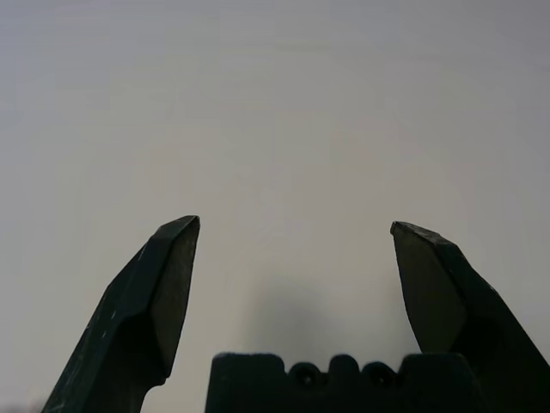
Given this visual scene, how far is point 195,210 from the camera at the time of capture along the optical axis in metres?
0.229

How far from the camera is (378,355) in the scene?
0.506ft

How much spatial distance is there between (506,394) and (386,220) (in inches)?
5.58

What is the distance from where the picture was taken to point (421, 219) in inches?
8.01

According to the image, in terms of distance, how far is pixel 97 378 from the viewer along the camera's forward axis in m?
0.061

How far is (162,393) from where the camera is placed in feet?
0.513

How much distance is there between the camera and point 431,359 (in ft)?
0.200

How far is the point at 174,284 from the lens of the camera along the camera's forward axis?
95mm

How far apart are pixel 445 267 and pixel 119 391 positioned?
0.084 meters

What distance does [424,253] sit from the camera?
101 mm

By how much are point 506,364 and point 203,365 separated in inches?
5.17

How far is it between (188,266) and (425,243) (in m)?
0.074

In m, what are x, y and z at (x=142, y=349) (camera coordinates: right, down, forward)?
(-0.030, 0.033, 0.078)

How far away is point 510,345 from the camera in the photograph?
0.230 ft

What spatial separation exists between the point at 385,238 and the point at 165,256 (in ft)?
0.469

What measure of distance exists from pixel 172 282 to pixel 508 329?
81mm

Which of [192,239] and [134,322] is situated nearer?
[134,322]

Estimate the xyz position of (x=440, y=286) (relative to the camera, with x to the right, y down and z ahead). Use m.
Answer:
(0.046, 0.022, 0.091)

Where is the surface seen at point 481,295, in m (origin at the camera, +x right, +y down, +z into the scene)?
(0.051, 0.022, 0.081)
